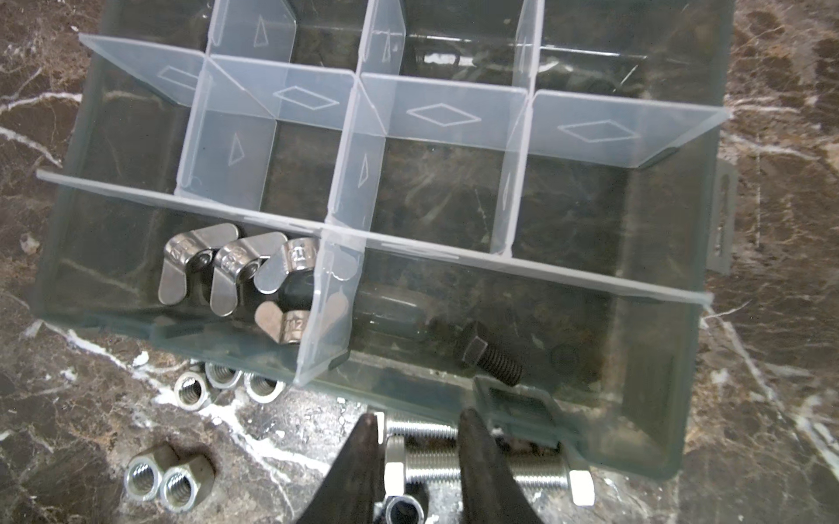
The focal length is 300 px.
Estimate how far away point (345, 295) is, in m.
0.15
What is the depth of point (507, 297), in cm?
16.6
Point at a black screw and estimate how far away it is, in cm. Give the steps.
Location: (476, 352)
Endpoints: (460, 337), (521, 367)
Span in pixels = sqrt((521 - 460)**2 + (367 - 337)**2) = 68 px
Actual span ~ 3.5 cm
Depth = focal length * actual span / span in pixels = 300 * 3.5 / 68 = 15.4 cm
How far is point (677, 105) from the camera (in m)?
0.11
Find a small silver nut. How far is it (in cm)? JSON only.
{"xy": [190, 477], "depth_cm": 16.7}
